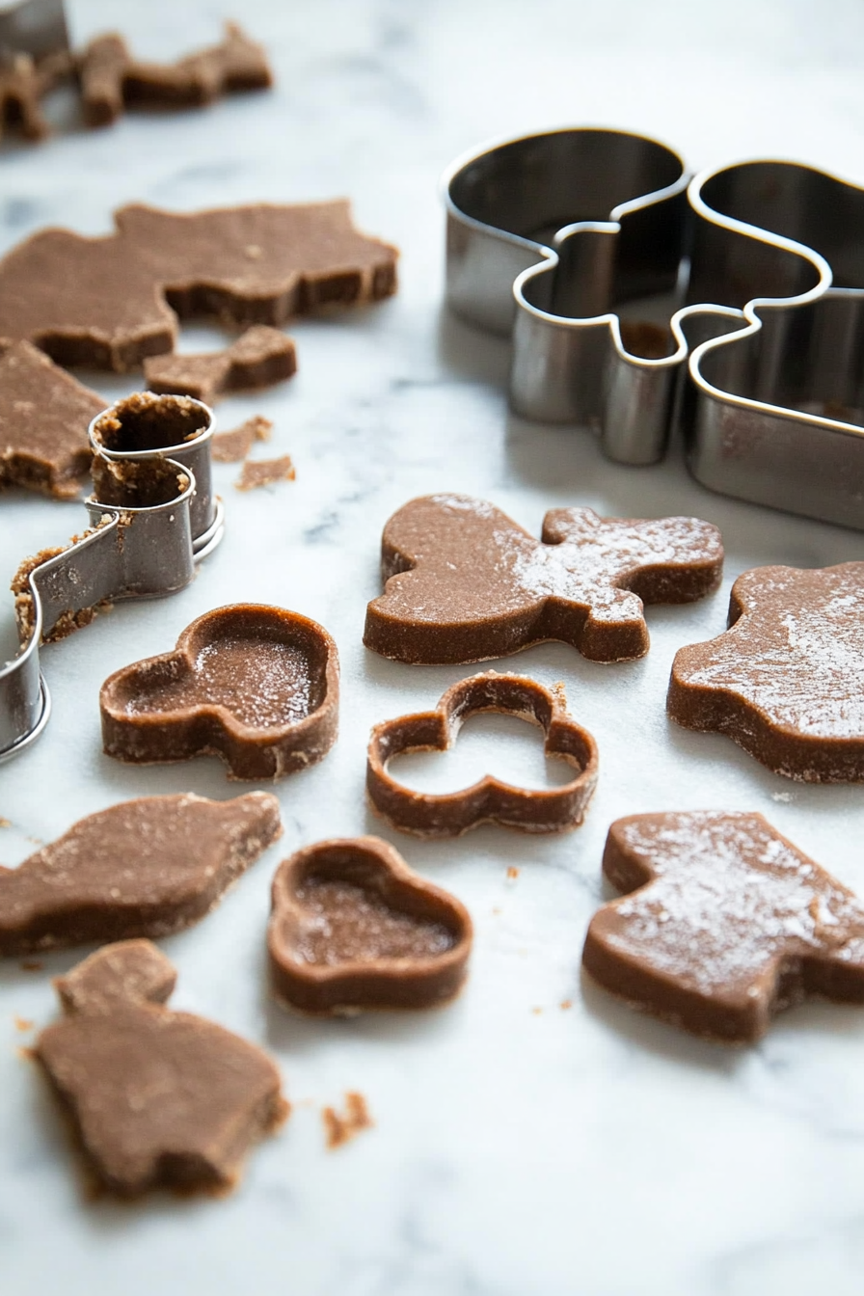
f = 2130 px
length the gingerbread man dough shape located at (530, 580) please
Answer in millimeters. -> 77
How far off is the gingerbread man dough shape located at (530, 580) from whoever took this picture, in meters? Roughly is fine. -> 0.46
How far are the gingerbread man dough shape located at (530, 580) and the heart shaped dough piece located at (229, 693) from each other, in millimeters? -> 71
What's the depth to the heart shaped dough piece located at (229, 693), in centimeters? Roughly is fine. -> 44
